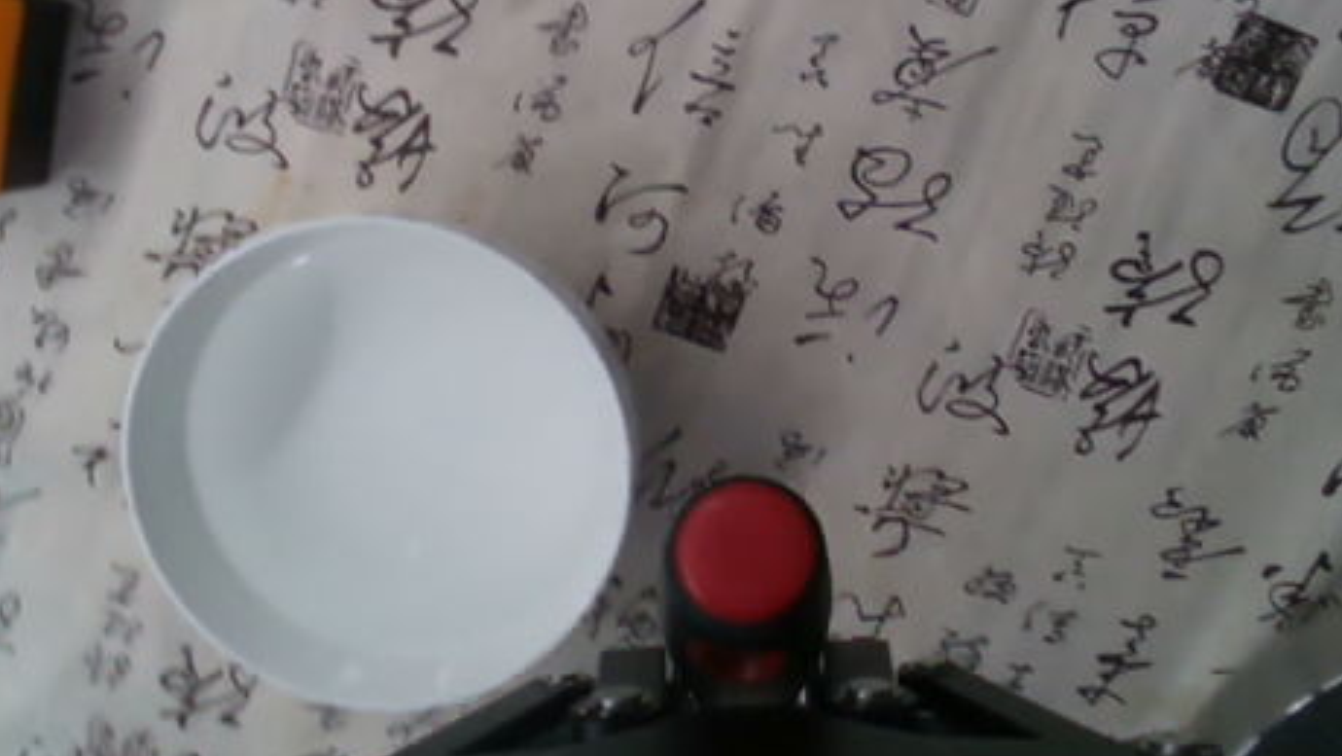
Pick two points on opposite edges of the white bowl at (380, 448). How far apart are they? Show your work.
Real size ≈ 17.8 cm
Edge pixels: (377, 220), (377, 707)
Apparent size = 707 - 220 = 487 px
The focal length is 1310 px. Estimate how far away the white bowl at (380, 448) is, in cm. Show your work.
Depth = focal length * real size / apparent size = 1310 * 17.8 / 487 = 47.9 cm
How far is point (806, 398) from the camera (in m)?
0.530
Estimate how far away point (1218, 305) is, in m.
0.511
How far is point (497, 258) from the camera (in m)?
0.449
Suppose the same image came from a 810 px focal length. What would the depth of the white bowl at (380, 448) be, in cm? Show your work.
Depth = focal length * real size / apparent size = 810 * 17.8 / 487 = 29.6 cm
